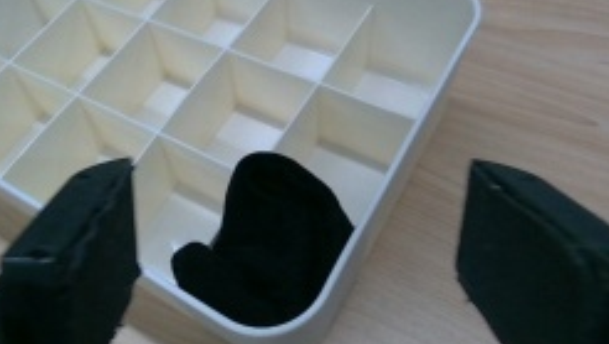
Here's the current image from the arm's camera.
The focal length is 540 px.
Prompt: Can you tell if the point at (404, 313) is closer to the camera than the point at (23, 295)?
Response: no

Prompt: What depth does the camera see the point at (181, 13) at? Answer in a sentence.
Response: Its depth is about 33.7cm.

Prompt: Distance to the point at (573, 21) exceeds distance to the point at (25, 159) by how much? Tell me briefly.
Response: By about 8.9cm.

